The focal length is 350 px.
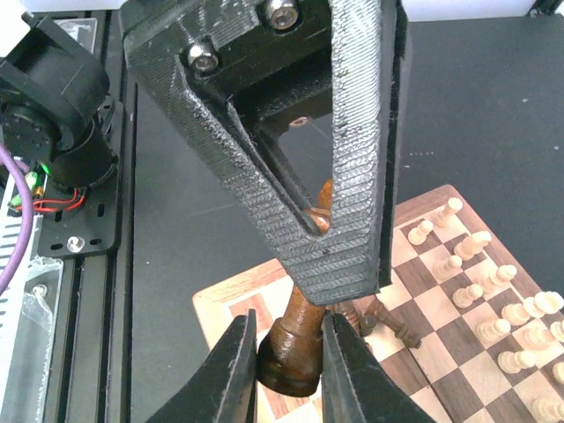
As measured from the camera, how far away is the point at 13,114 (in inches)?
9.42

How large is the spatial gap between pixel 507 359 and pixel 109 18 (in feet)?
2.137

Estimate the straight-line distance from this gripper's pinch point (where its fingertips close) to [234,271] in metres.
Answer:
0.237

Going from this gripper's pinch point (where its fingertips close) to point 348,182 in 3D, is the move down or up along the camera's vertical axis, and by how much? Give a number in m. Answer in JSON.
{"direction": "up", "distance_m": 0.040}

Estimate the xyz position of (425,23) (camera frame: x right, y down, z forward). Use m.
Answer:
(0.240, -0.309, 0.557)

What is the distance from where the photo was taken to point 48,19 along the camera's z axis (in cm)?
25.2

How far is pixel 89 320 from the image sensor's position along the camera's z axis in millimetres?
297

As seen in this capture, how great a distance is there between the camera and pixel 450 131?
0.435 meters

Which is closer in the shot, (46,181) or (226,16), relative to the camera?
(226,16)

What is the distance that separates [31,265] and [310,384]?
1.083ft

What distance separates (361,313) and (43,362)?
26.4cm

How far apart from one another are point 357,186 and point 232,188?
0.099 ft

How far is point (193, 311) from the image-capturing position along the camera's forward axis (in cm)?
30.7

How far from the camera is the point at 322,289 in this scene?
0.262 feet

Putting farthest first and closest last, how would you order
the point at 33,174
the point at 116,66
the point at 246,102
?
1. the point at 116,66
2. the point at 33,174
3. the point at 246,102

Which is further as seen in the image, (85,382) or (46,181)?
(46,181)

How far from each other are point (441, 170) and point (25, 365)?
0.450 meters

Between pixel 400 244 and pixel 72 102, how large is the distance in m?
0.301

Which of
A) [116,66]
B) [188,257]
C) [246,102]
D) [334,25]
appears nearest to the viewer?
[334,25]

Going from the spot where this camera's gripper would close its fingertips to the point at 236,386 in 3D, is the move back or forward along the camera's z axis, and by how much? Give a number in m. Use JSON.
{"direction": "back", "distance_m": 0.034}

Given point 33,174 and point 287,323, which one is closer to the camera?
point 287,323

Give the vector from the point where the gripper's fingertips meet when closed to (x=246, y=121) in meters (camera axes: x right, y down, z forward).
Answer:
(-0.013, -0.062, 0.012)

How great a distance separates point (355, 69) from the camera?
7.1 cm

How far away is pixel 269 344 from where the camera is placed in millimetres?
89

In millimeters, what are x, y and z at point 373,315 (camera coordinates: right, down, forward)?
(76, 82, 276)

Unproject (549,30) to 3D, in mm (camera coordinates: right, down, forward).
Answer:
(449, -302, 567)

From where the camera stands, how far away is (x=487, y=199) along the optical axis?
38.5 centimetres
